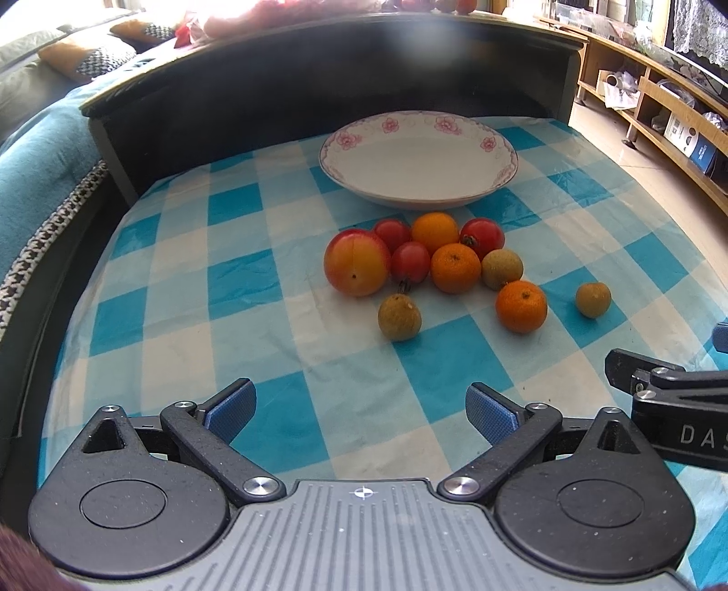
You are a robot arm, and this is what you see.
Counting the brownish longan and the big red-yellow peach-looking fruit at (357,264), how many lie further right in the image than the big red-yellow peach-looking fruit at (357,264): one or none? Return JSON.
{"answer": "one"}

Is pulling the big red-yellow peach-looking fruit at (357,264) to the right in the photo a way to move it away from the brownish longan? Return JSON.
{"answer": "no"}

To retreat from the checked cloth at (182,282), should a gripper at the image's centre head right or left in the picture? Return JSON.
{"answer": "right"}

